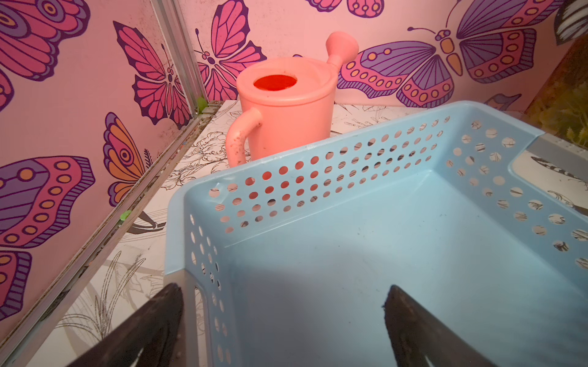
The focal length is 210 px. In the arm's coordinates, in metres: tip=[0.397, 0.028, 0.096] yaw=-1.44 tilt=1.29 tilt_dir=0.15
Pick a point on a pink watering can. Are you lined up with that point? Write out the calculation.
Pink watering can: pixel (288, 100)
Going straight down, the gripper lands at: (289, 341)
Gap right in the picture ≈ 0.006 m
Gap up in the picture ≈ 0.126 m
Picture right, in the arm's axes = (cos(yaw), sin(yaw)) = (cos(-1.44), sin(-1.44)) = (0.130, -0.991)
Picture up, in the arm's axes = (-sin(yaw), cos(yaw)) = (0.991, 0.130)
Move = gap right × picture right + gap up × picture up = 0.006 × (0.130, -0.991) + 0.126 × (0.991, 0.130) = (0.126, 0.010) m
Target = tip + move = (0.397, 0.028) + (0.126, 0.010) = (0.523, 0.038) m
Distance to move = √(0.126² + 0.010²) = 0.126 m
Lined up (within 0.02 m)? 0.126 ≥ 0.02, so no
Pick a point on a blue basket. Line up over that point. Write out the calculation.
Blue basket: pixel (401, 203)
Going straight down, the gripper lands at: (289, 341)
Gap right in the picture ≈ 0.129 m
Gap up in the picture ≈ 0.117 m
Picture right, in the arm's axes = (cos(yaw), sin(yaw)) = (cos(-1.44), sin(-1.44)) = (0.130, -0.991)
Picture up, in the arm's axes = (-sin(yaw), cos(yaw)) = (0.991, 0.130)
Move = gap right × picture right + gap up × picture up = 0.129 × (0.130, -0.991) + 0.117 × (0.991, 0.130) = (0.133, -0.113) m
Target = tip + move = (0.397, 0.028) + (0.133, -0.113) = (0.530, -0.085) m
Distance to move = √(0.133² + (-0.113)²) = 0.175 m
Already lined up (within 0.02 m)? 0.175 ≥ 0.02, so no
